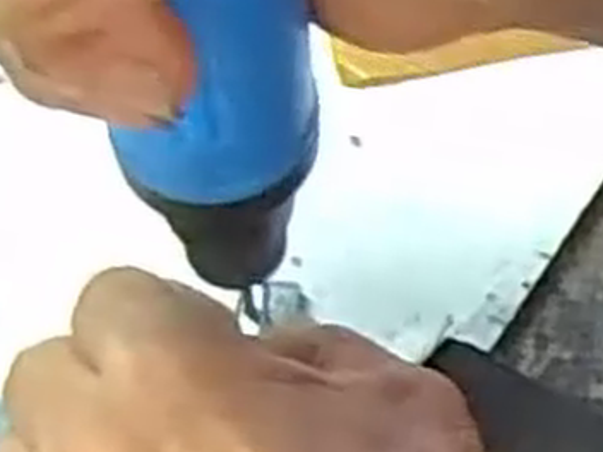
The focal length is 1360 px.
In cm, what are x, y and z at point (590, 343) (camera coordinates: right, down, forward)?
(6.0, 2.4, 28.2)

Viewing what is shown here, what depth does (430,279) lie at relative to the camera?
29.0cm

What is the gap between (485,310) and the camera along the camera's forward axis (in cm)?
28.3

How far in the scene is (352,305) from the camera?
11.35 inches

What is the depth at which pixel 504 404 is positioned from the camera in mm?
262

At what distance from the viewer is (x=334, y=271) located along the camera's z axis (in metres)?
0.293

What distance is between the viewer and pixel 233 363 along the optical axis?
206mm

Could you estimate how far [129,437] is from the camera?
20.3 centimetres

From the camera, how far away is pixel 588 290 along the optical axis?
0.948 feet

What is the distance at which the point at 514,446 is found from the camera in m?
0.257
